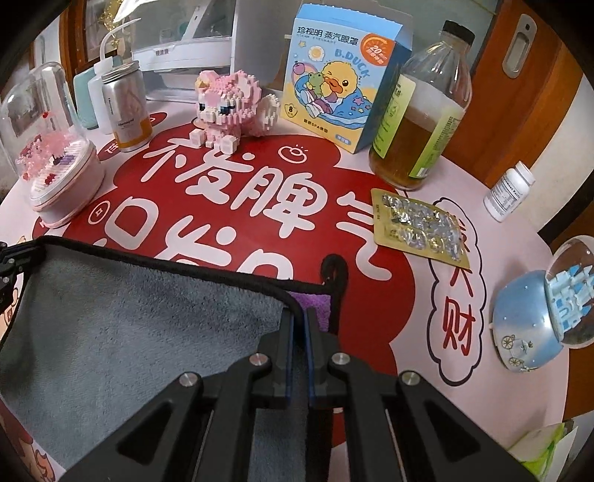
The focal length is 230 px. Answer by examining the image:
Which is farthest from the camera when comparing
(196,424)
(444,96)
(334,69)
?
(334,69)

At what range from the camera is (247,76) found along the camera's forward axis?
160 millimetres

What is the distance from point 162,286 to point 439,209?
0.272 meters

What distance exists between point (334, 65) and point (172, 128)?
0.218m

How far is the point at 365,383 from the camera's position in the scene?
0.210ft

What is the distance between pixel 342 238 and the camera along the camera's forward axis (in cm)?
18.1

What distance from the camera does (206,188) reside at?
187mm

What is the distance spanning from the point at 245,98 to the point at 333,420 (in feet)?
0.887

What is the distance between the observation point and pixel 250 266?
0.512ft

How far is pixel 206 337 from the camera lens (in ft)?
0.394

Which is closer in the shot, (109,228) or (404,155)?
(109,228)

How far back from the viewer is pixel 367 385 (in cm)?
6.3

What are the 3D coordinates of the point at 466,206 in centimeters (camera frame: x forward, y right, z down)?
(25.0, 23.8, -6.9)

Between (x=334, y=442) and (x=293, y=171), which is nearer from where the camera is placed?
(x=334, y=442)

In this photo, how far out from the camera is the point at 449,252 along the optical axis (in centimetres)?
18.6

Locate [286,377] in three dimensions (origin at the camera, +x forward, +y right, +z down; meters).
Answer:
(0.072, -0.004, 0.044)

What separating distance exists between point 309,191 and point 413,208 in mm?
108

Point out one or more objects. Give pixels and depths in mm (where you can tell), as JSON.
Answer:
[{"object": "pill blister pack", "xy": [420, 226], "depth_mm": 197}, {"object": "purple underside", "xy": [312, 304]}, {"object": "blue snow globe", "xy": [542, 315]}, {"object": "white pill bottle", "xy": [509, 193]}, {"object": "amber bottle", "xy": [420, 122], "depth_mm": 159}, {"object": "duck box", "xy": [334, 85], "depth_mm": 197}]
